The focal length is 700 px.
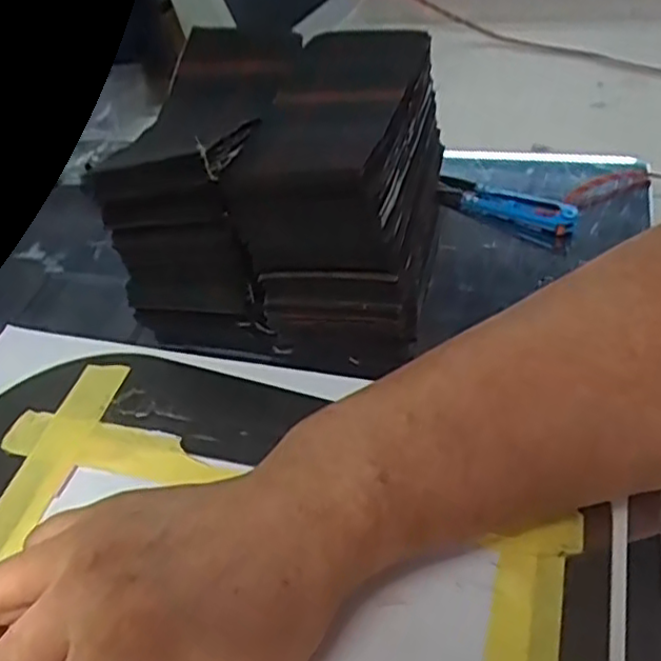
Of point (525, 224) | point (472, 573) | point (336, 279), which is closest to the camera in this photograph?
point (472, 573)

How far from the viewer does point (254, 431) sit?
32.2 centimetres

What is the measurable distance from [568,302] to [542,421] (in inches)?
1.95

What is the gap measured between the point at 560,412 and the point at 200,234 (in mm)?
194

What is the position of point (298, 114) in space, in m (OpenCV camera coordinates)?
(-0.016, -0.109, 0.353)

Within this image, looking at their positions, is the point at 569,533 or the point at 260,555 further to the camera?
the point at 569,533

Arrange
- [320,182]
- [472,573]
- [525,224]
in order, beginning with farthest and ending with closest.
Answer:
[525,224]
[320,182]
[472,573]

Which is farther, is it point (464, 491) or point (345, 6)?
point (345, 6)

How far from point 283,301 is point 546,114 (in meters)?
0.396

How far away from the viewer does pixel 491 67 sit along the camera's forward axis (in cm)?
64.0

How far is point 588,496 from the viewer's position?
26.4 cm

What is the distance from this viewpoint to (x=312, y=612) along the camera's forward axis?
22.8 centimetres

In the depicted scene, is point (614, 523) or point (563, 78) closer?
point (614, 523)

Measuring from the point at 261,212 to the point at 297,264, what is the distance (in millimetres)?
32

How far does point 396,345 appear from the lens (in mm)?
355

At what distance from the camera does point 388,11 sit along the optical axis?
0.657m

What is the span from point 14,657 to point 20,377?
17.7 centimetres

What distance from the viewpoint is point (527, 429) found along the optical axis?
0.817ft

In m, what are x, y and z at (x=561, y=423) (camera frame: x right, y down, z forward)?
(0.082, 0.033, 0.248)

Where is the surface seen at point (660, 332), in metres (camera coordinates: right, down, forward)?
(0.120, 0.001, 0.254)

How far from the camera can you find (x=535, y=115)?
642mm

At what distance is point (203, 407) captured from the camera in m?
0.334

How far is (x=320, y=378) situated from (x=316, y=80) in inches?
6.38
